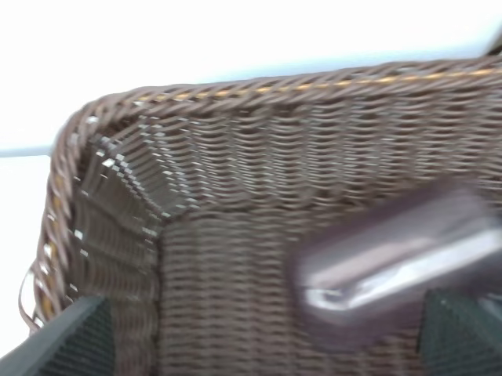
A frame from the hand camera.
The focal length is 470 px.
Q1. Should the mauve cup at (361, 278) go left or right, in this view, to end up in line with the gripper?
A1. left

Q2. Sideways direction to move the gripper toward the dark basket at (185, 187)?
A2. left

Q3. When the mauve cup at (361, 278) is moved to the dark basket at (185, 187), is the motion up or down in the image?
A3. up

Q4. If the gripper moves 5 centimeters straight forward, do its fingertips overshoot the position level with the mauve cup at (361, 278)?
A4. no

